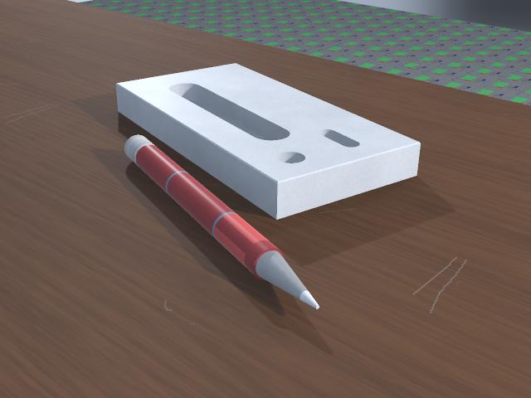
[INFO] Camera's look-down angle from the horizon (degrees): 26°
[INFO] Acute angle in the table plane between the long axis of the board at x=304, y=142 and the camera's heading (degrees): 35°
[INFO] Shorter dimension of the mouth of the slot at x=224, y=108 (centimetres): 1.7cm
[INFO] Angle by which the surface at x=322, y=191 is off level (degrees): 90°
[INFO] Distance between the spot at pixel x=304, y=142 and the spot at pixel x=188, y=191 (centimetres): 6.0cm
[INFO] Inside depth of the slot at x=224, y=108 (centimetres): 1.0cm
